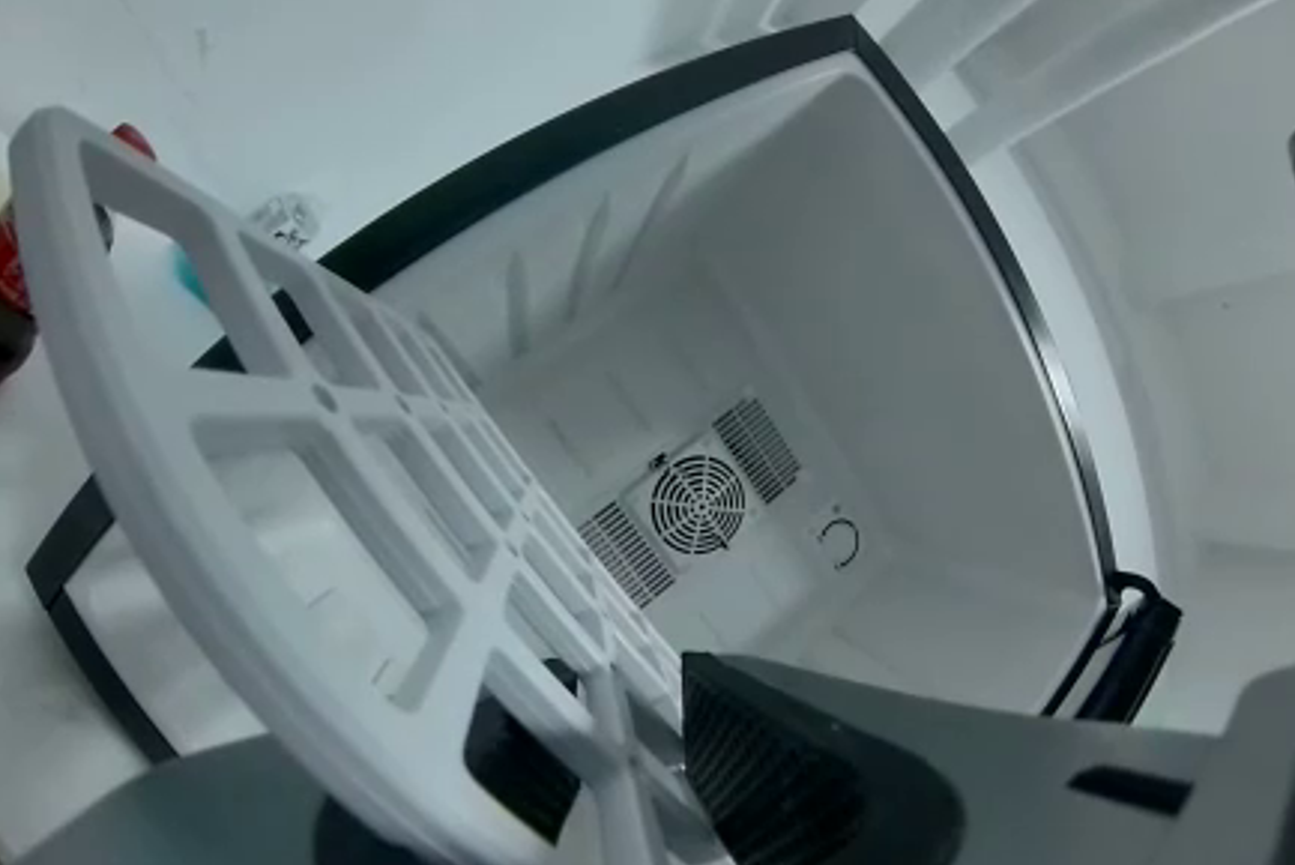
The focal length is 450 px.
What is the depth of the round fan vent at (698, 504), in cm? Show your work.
Physical size ≈ 8.3 cm
Edges: (698, 456), (698, 555)
Apparent size = 555 - 456 = 99 px
Distance from the camera = focal length × physical size / apparent size = 450 × 8.3 / 99 = 37.7 cm
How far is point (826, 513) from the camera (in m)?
0.387
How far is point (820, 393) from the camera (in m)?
0.360
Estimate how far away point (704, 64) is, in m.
0.151
